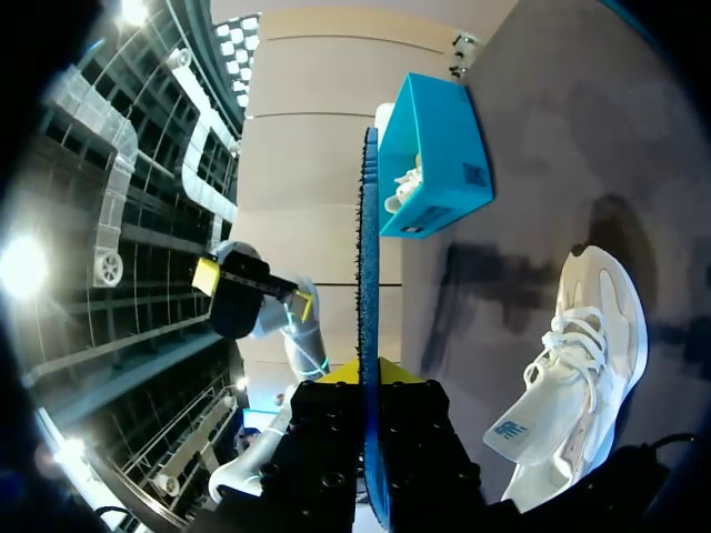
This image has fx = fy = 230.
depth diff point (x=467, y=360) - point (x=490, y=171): 7.7 centimetres.
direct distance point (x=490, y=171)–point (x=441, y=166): 10.6 centimetres.
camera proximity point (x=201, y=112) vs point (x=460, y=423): Point (x=460, y=423).
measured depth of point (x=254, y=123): 149.9 centimetres.
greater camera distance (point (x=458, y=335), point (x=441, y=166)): Point (x=458, y=335).
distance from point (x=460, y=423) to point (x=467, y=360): 15.8 centimetres.
